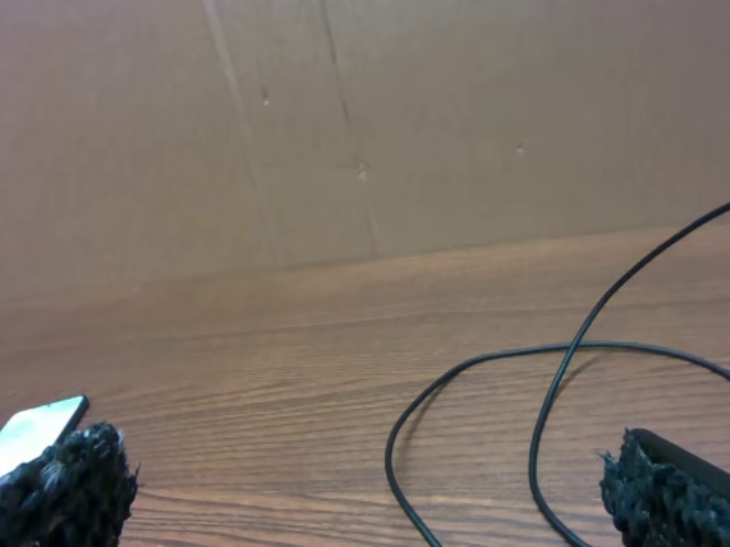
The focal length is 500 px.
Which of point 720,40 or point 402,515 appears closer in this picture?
point 402,515

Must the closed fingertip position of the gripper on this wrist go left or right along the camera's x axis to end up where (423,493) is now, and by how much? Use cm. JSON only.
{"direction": "right", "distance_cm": 3.4}

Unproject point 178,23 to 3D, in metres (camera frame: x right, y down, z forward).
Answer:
(-0.220, -0.296, 0.586)

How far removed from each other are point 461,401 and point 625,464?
29.1cm

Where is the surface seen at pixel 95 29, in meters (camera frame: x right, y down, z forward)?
(-0.332, -0.300, 0.611)

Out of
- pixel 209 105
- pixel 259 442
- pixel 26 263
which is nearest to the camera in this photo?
pixel 259 442

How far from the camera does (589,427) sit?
1.065ft

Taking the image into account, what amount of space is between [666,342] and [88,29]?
718 millimetres

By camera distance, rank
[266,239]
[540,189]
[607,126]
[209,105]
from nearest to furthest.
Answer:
1. [607,126]
2. [540,189]
3. [209,105]
4. [266,239]

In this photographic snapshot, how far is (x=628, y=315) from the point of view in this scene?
1.390 feet

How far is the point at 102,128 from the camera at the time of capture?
2.194 feet

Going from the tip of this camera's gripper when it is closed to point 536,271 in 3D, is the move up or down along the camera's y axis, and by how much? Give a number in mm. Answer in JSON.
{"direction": "up", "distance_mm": 37}

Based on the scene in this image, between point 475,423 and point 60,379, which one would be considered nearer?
point 475,423

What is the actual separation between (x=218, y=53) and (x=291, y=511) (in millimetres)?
514

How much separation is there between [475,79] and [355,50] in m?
0.139

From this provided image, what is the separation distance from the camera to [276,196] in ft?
2.153

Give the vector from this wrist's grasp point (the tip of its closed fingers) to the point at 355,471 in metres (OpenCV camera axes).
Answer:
(-0.009, 0.102, 0.244)

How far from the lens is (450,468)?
322 mm

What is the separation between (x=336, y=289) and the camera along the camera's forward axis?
598 millimetres

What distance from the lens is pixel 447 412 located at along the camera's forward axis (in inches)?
14.49

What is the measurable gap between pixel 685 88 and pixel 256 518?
558 mm

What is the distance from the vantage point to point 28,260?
79.8cm

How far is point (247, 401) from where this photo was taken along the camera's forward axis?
0.437m

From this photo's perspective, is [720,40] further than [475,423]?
Yes

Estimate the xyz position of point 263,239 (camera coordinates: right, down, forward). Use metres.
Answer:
(-0.139, -0.047, 0.686)

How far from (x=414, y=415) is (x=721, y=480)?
0.317m

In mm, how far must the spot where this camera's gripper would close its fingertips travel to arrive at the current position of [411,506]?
237
